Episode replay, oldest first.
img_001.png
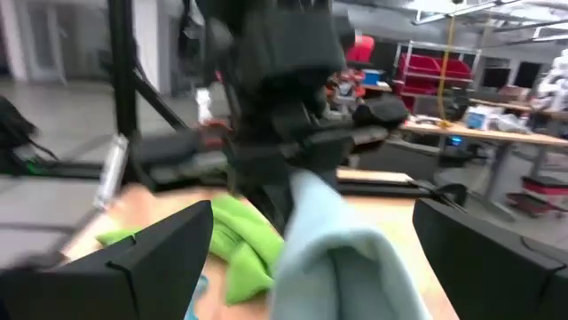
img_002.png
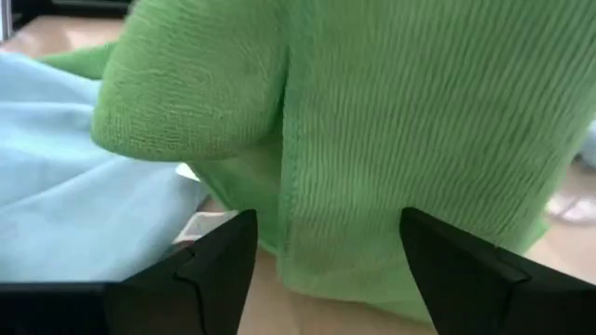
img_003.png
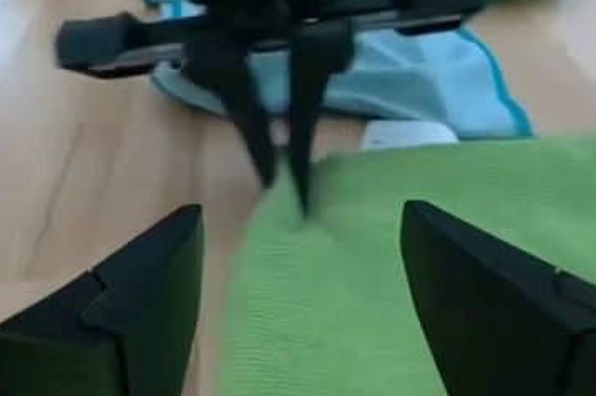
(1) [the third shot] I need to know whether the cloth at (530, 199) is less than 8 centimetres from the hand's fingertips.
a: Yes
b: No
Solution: b: No
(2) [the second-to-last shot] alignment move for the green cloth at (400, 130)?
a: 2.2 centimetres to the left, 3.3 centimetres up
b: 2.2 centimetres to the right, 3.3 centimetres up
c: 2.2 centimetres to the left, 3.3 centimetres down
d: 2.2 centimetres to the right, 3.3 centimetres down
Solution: b: 2.2 centimetres to the right, 3.3 centimetres up
